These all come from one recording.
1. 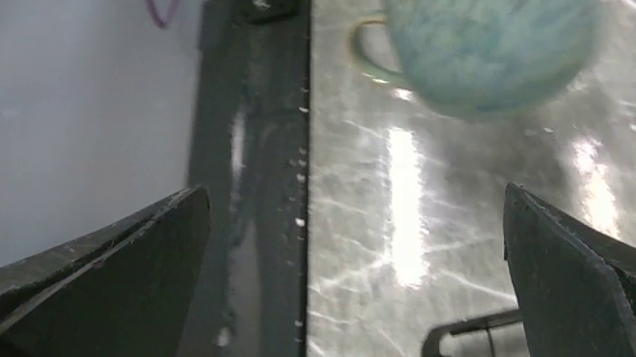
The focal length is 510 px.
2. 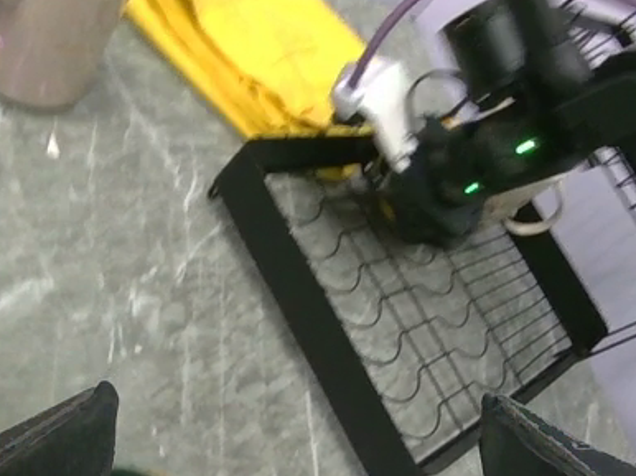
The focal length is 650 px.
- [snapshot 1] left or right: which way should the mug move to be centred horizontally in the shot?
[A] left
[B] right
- [A] left
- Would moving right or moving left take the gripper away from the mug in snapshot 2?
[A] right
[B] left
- [A] right
